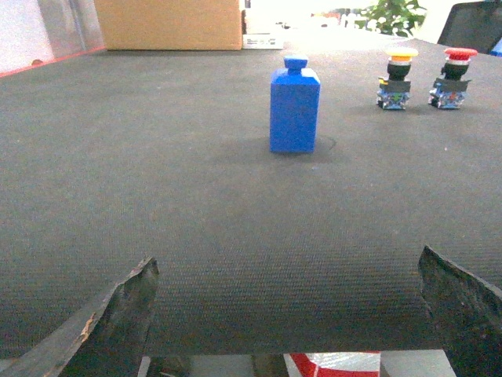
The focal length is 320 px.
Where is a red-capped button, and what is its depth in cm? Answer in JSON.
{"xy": [457, 54], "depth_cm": 41.4}
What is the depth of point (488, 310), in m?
0.074
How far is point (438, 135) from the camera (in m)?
0.368
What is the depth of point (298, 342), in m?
0.184
